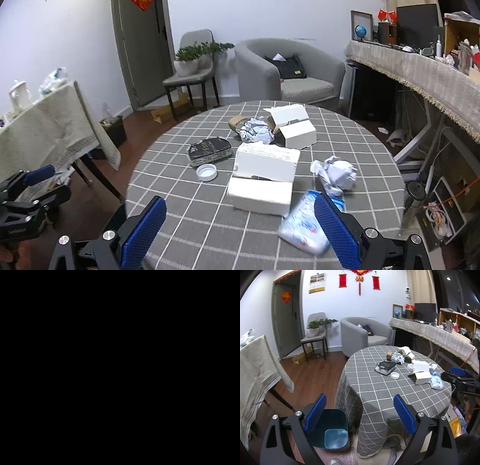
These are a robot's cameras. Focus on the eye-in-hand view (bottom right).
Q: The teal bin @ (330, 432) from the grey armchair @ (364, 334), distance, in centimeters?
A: 98.4 cm
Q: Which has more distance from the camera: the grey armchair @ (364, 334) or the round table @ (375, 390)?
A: The grey armchair
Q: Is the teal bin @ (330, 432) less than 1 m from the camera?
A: Yes
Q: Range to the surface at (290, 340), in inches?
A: 73.6 in
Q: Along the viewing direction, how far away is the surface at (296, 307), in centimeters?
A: 173.3 cm
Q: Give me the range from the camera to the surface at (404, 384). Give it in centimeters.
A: 26.8 cm
